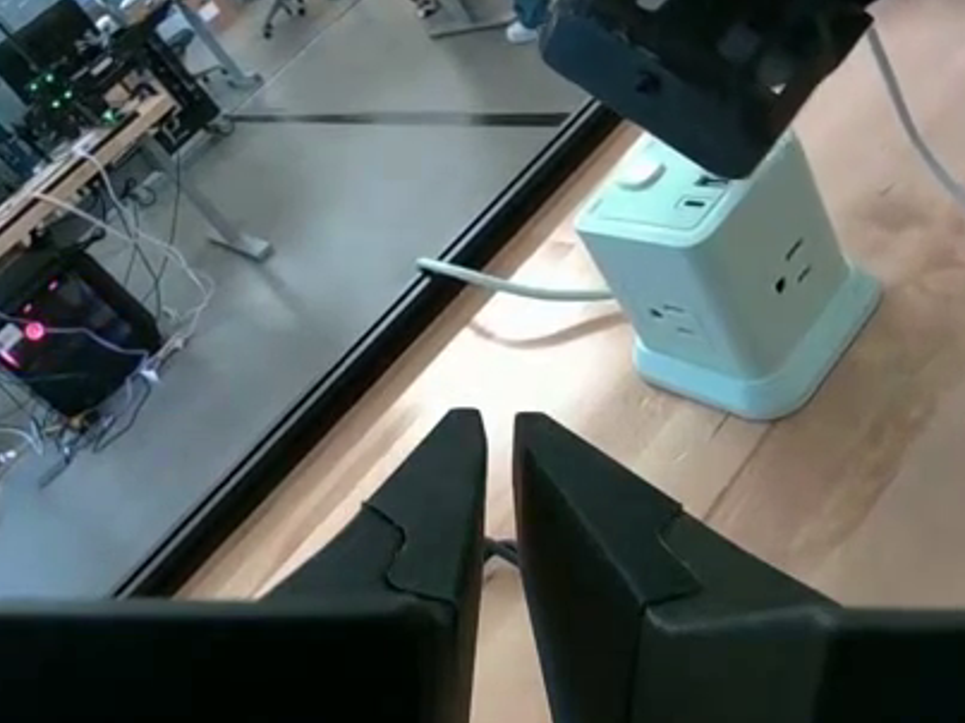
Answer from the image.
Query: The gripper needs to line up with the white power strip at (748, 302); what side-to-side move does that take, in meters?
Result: My estimate is 0.102 m right.
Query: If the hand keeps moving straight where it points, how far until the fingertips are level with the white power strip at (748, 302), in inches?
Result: 6.3 in forward.
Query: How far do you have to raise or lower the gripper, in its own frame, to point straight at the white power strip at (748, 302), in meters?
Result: Move the gripper 0.035 m down.
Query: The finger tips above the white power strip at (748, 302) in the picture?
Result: No.
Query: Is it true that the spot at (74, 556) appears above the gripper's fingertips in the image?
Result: No.
